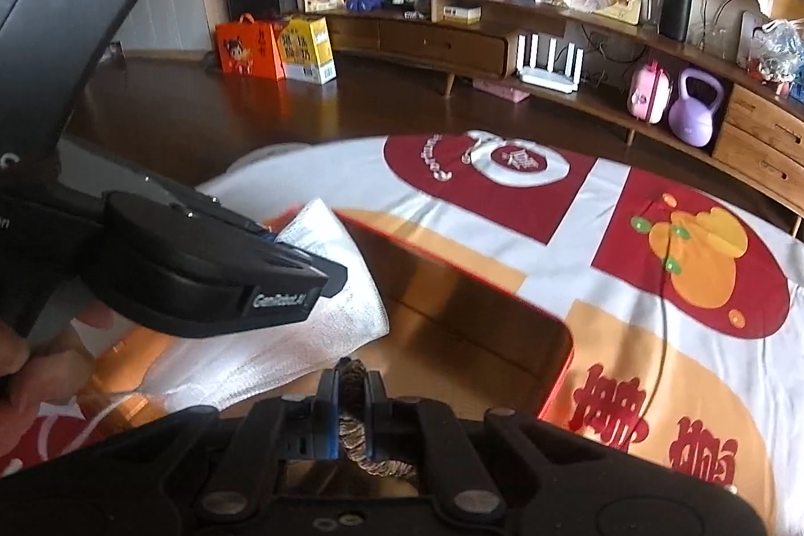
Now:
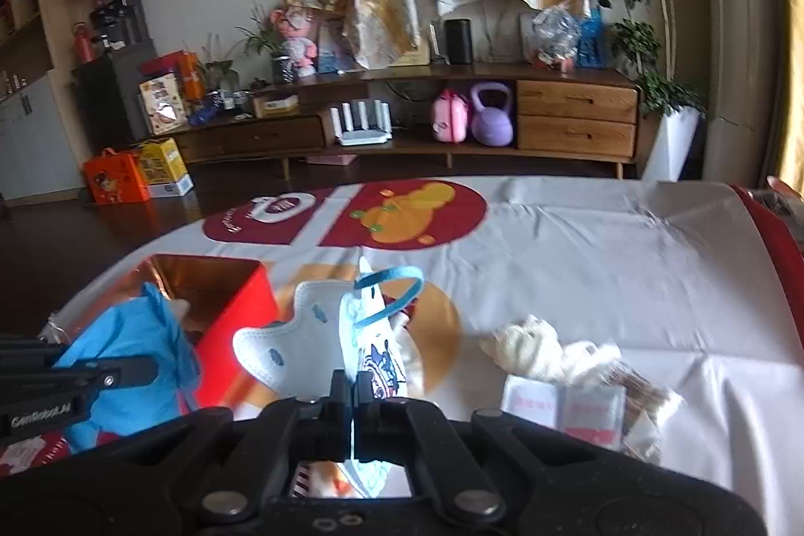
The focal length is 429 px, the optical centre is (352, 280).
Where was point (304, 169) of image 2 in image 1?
[466, 92]
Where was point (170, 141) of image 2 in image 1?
[321, 22]
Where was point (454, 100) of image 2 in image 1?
[659, 76]
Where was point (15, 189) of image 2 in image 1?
[135, 40]
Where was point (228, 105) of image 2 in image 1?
[397, 0]
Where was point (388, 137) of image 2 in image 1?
[573, 88]
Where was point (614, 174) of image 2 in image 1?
[791, 227]
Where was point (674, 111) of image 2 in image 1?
out of view
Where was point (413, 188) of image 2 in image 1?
[698, 206]
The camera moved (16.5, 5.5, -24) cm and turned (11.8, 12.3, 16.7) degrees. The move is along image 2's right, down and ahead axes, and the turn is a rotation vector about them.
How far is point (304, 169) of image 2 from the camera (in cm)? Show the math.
In image 1: (466, 92)
Lens distortion: too large to triangulate
Estimated depth: about 213.7 cm
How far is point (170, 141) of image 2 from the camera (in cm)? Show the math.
In image 1: (321, 22)
Lens distortion: too large to triangulate
Estimated depth: about 203.2 cm
